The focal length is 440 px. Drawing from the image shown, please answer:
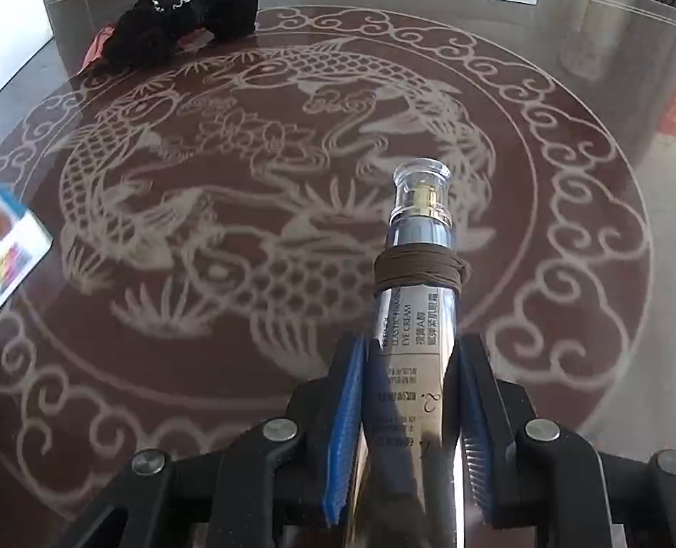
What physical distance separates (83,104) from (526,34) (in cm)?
29.8

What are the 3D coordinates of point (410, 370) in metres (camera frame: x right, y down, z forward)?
(0.016, 0.023, 0.101)

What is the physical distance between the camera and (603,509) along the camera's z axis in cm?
5.1

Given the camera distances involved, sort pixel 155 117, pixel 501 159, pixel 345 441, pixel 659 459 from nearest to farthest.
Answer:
pixel 659 459
pixel 345 441
pixel 501 159
pixel 155 117

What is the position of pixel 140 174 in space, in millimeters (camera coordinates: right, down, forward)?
(-91, -43, 182)

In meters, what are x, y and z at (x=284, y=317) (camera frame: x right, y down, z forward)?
(-0.017, 0.014, 0.140)

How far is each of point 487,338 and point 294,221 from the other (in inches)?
3.17

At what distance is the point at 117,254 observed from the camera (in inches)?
6.19

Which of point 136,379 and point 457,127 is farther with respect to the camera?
point 457,127

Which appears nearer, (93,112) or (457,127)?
(457,127)

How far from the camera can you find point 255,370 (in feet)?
0.427

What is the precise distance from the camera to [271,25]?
26.1cm

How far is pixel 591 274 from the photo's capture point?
0.464 ft

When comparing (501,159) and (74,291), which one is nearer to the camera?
(74,291)

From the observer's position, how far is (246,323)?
13.9 centimetres

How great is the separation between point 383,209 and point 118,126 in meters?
0.152

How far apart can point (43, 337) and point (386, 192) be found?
0.481 feet

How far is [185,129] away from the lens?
0.198 m

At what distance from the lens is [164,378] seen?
0.129 m

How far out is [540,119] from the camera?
0.194 m

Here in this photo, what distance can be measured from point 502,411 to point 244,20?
0.865ft

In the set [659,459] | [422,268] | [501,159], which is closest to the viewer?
[659,459]

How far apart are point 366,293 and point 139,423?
85 mm
